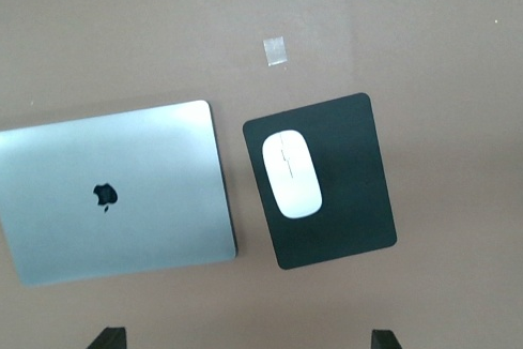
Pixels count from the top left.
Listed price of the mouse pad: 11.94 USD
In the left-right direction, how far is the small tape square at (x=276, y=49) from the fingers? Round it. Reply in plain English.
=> From here, 1 centimetre right.
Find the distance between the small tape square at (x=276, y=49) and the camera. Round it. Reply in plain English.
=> Looks like 50 centimetres.
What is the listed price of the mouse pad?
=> The listed price of the mouse pad is 11.94 USD.
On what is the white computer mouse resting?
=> The white computer mouse is resting on a dark mouse pad.
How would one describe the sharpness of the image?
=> Somewhat soft and slightly grainy
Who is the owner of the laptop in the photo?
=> The photo does not show who owns the laptop.
